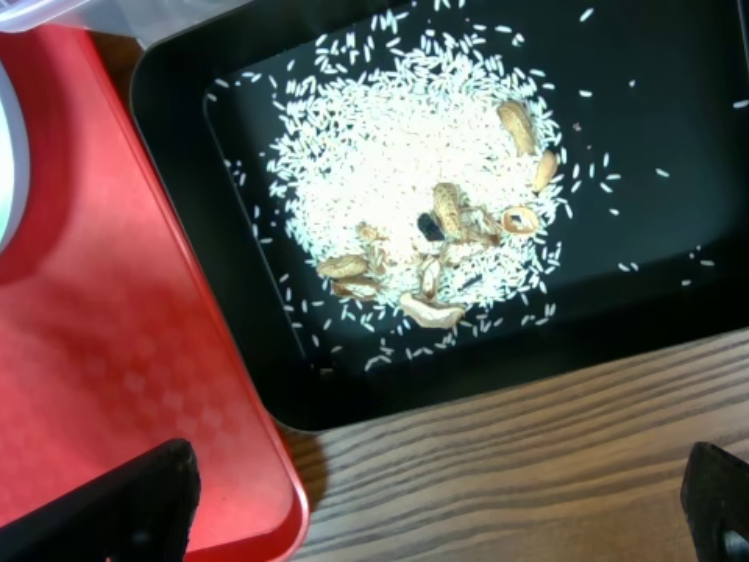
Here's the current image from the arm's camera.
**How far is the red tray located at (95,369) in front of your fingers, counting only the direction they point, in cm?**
The red tray located at (95,369): 17.4 cm.

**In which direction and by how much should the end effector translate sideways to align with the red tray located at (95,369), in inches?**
It's 8.0 in to the left.

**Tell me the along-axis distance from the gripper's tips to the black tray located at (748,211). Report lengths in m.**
0.158 m ahead.

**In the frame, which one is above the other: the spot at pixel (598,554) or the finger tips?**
In the frame, the finger tips are above the spot at pixel (598,554).

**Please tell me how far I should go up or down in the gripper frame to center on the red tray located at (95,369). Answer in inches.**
You'd move 3.9 in down.

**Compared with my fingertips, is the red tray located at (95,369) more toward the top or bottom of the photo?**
The red tray located at (95,369) is closer to the top edge than the fingertips.

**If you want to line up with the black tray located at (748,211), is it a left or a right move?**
Pretty sure it's right.

